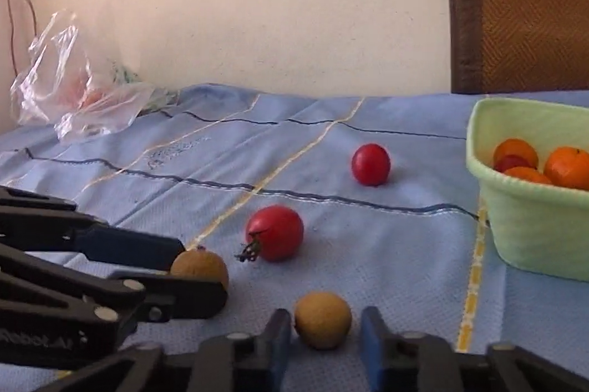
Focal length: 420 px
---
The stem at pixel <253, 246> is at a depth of 204 millimeters.
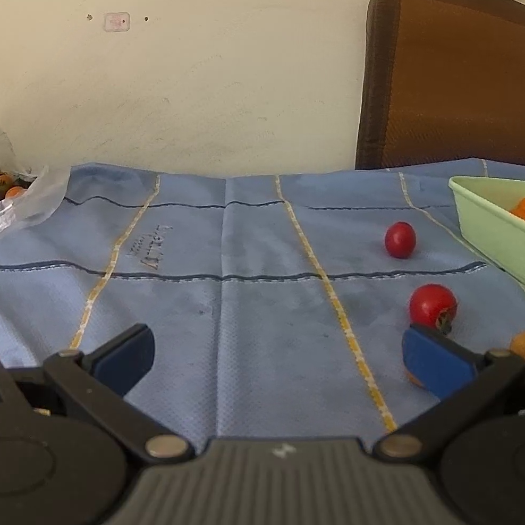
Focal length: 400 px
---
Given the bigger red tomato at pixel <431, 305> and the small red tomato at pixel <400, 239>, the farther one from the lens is the small red tomato.
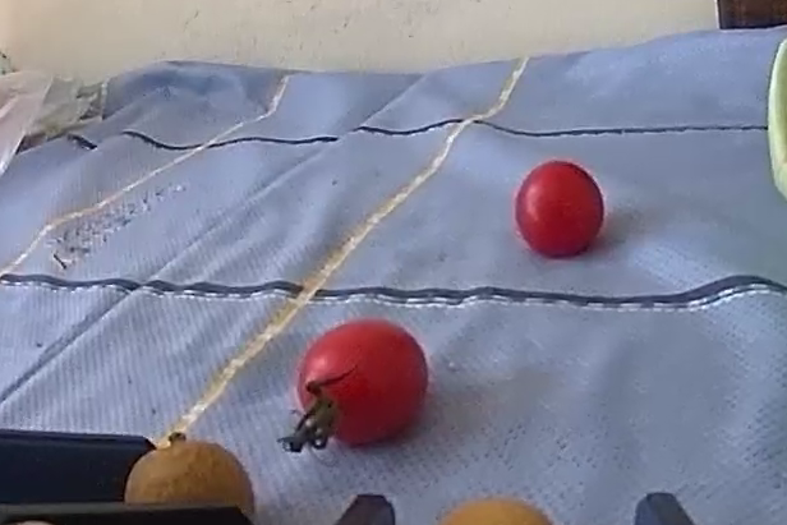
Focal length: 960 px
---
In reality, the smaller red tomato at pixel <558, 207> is 28 millimeters wide.
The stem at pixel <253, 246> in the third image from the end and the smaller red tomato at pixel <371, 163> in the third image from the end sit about 114 millimeters from each other.
